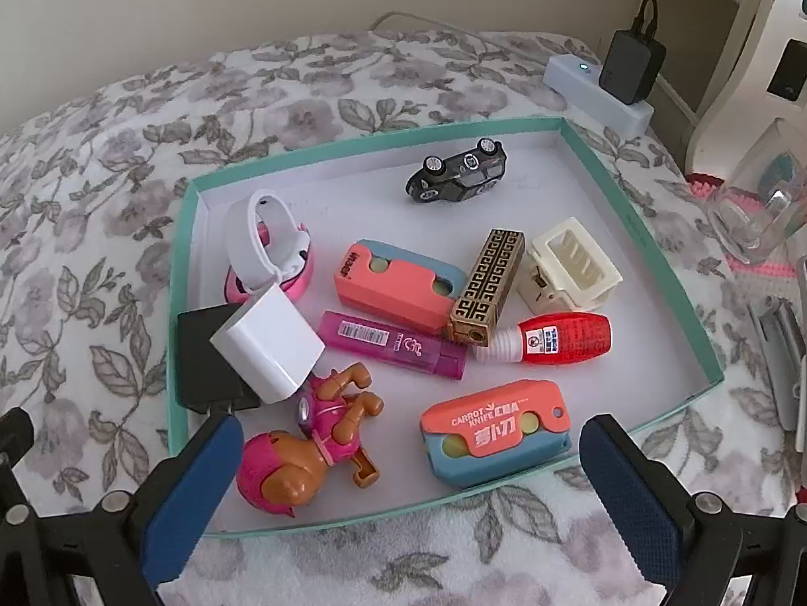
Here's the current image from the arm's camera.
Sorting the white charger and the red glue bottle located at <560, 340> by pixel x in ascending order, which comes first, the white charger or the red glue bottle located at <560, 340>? the white charger
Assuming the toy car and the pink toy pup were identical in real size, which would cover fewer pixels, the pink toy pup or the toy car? the toy car
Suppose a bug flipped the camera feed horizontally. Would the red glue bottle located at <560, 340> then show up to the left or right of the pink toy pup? left
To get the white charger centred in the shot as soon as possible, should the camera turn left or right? left
